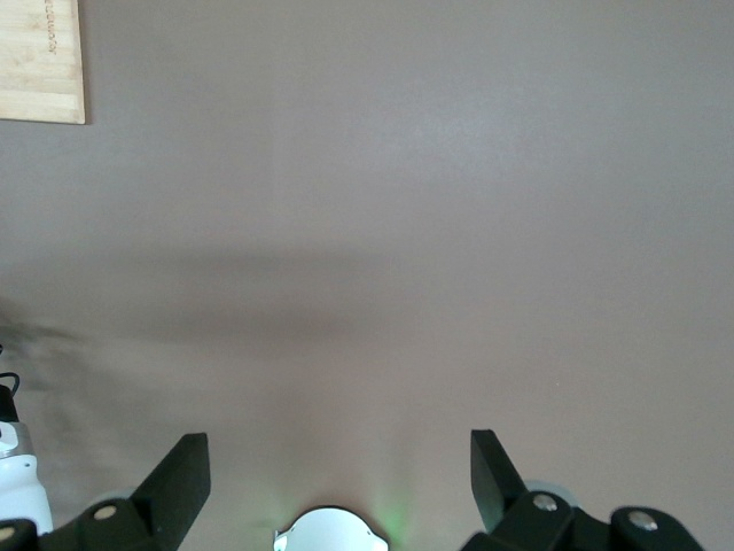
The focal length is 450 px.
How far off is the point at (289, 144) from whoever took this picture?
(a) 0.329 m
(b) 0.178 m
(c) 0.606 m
c
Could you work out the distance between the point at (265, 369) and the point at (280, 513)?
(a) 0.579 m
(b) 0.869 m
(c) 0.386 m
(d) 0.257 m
d
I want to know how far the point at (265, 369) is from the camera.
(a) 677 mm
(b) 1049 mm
a
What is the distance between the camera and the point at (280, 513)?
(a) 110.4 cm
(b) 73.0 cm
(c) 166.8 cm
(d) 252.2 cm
b
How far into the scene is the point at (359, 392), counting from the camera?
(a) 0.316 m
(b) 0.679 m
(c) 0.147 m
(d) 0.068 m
b
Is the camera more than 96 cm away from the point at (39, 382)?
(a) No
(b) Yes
a
